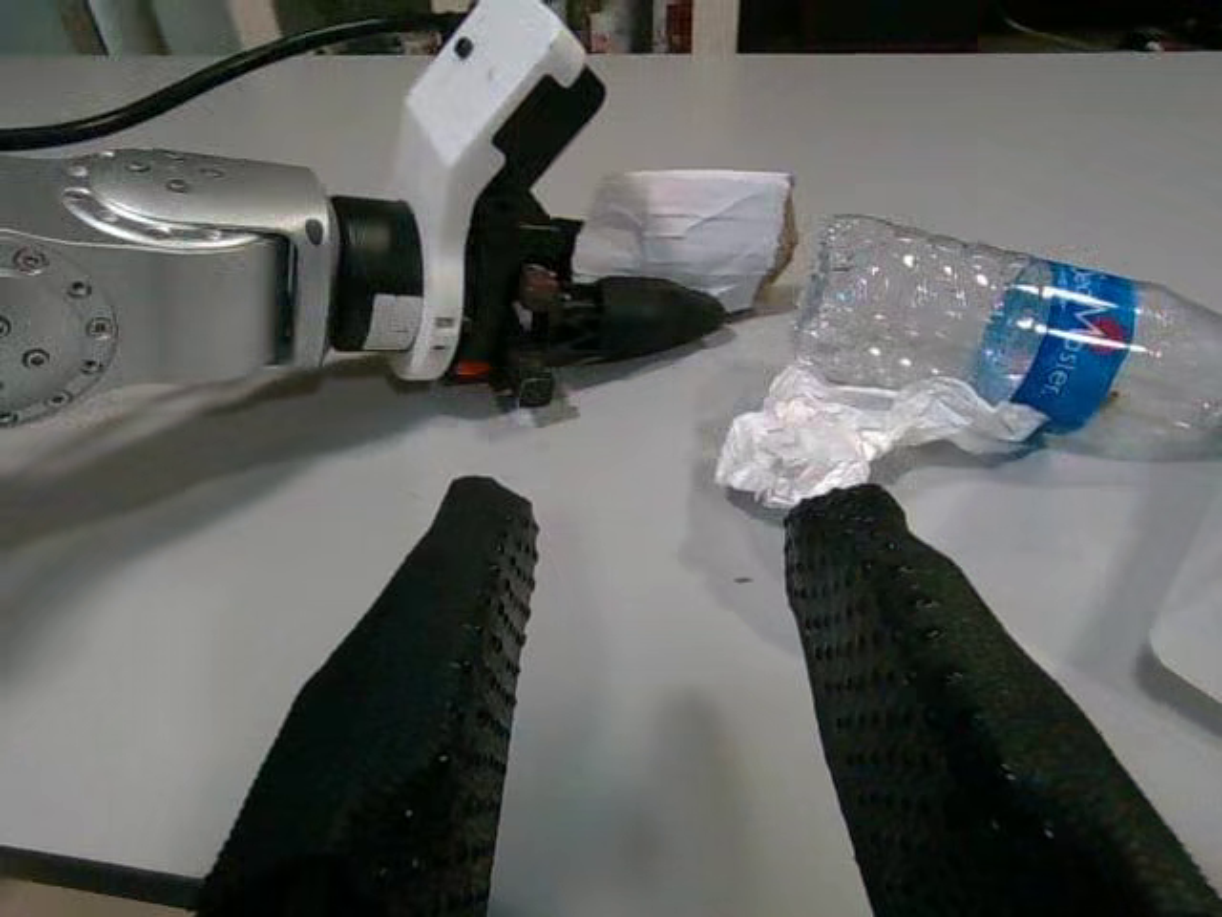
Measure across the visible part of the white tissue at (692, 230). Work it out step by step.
Real size: about 6.8 cm
Opposite edges: (590, 213), (780, 246)
Apparent size = sqrt((780 - 590)^2 + (246 - 213)^2) = 193 px
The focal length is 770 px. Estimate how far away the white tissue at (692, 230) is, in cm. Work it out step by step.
Depth = focal length * real size / apparent size = 770 * 6.8 / 193 = 27.1 cm
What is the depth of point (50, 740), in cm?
16.8
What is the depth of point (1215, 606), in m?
0.180
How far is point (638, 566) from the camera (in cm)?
20.0
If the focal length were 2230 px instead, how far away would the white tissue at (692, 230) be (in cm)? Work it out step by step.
Depth = focal length * real size / apparent size = 2230 * 6.8 / 193 = 78.6 cm
